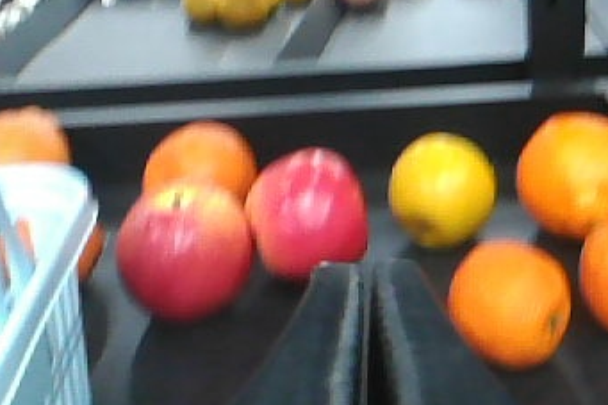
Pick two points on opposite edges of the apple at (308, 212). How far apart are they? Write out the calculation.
True span ≈ 8.5 cm
Edges: (253, 234), (362, 191)
Apparent span = √((362 − 253)² + (234 − 191)²) = 117 px
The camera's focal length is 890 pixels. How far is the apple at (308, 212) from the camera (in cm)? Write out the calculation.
Depth = focal length × true span ÷ apparent span = 890 × 8.5 ÷ 117 = 64.7 cm
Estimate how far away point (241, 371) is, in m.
0.554
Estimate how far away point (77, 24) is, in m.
1.493
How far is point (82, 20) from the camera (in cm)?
152.1
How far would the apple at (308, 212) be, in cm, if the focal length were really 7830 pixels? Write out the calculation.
Depth = focal length × true span ÷ apparent span = 7830 × 8.5 ÷ 117 = 568.8 cm
